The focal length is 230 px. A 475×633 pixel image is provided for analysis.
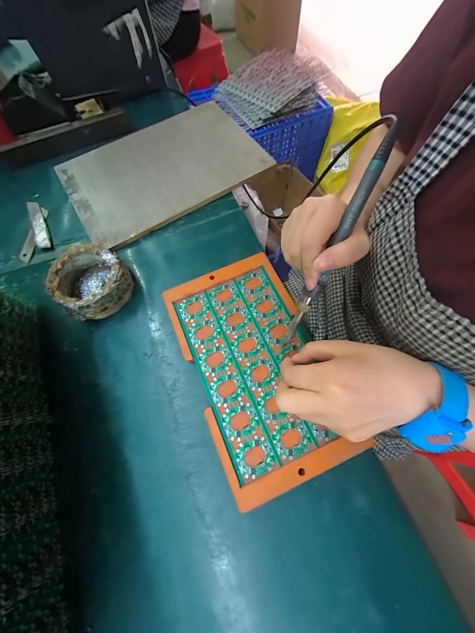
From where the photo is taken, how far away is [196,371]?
263mm

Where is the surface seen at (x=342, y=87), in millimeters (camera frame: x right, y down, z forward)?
(813, -1770, 1774)

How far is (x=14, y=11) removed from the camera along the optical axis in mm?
310

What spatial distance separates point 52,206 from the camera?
0.35m

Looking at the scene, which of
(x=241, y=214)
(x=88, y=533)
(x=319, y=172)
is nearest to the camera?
(x=88, y=533)

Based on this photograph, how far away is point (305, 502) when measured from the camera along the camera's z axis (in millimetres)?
217

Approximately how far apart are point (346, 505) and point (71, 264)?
1.329 ft

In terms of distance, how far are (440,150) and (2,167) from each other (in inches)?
22.84

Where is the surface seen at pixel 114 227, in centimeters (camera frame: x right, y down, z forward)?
(-17.4, -12.6, 32.5)

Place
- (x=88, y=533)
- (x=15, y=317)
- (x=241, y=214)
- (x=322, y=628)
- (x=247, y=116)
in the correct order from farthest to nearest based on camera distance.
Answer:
(x=247, y=116) > (x=241, y=214) > (x=15, y=317) > (x=88, y=533) > (x=322, y=628)

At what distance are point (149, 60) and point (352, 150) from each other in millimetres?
852

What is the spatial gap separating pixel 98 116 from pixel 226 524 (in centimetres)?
58.5

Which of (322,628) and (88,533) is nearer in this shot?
(322,628)

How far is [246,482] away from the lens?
213 mm

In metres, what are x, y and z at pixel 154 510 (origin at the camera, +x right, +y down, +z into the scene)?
(-0.078, 0.183, 0.216)

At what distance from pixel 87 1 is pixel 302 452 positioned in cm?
64.9

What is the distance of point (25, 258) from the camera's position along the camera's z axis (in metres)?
0.32

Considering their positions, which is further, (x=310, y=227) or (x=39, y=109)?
(x=39, y=109)

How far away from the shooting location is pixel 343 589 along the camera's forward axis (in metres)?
0.19

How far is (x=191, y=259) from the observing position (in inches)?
12.51

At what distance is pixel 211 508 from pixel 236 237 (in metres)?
0.31

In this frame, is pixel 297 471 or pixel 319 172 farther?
pixel 319 172

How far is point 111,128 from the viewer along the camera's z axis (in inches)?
15.36
